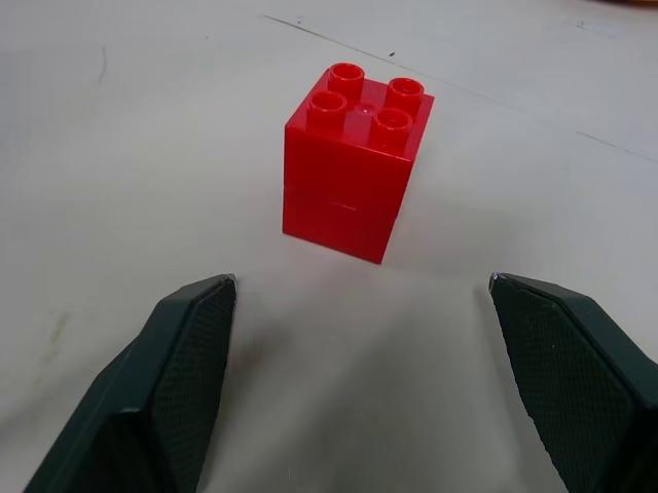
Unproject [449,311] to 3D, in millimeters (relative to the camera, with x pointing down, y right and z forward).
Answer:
(17, 33, 107)

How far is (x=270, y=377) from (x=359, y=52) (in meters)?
0.18

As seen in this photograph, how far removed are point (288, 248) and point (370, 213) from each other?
1.10 inches

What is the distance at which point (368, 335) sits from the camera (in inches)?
3.95

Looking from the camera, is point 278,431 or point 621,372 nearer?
point 621,372

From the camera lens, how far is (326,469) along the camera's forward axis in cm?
8.0

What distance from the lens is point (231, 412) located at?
85 millimetres

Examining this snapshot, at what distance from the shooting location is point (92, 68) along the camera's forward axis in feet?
0.55

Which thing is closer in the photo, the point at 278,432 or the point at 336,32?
the point at 278,432

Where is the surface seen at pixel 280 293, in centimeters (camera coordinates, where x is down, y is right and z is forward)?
(1.2, -1.2, 10.6)

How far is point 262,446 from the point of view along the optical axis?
0.08 meters

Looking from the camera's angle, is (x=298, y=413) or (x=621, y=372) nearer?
(x=621, y=372)

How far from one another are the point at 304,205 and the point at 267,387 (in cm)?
4.6

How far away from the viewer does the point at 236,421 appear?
84 millimetres

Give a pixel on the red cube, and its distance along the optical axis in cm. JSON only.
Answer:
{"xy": [355, 159], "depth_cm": 9.1}

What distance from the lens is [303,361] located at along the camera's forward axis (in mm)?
94

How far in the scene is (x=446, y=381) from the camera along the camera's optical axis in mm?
94
